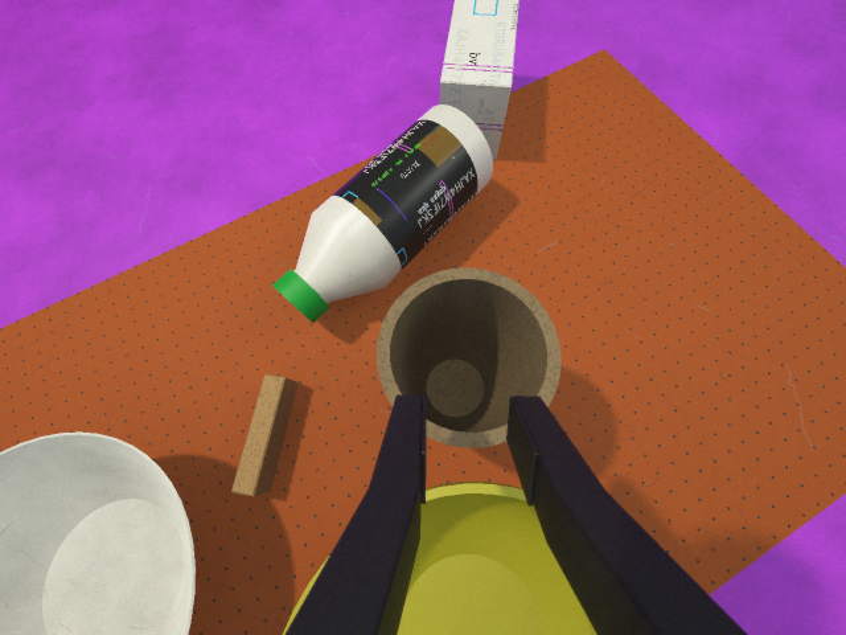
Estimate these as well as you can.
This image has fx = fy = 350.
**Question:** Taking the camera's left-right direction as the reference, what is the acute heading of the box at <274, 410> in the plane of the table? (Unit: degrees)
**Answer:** 82°

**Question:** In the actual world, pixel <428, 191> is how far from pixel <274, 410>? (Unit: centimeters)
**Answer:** 14.3 cm

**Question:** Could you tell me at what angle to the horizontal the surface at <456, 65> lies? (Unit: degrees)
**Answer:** 0°

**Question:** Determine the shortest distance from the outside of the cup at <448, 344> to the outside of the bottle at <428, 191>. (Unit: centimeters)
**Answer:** 4.1 cm

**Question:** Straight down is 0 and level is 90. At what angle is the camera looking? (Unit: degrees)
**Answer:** 19°

